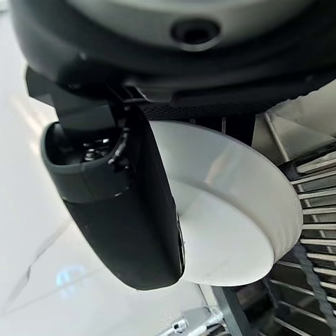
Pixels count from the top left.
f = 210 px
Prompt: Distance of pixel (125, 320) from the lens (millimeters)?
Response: The camera is 396 mm from pixel (125, 320).

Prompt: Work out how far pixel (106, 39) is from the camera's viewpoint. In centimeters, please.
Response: It's 4.3 cm away.

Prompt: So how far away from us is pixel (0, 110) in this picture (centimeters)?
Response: Somewhere near 44.3 cm.

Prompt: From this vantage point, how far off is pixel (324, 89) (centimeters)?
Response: Its depth is about 14.5 cm.

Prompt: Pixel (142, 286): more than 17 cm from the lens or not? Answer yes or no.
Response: no

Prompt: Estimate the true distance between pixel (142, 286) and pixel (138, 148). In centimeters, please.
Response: I get 5.9 cm.

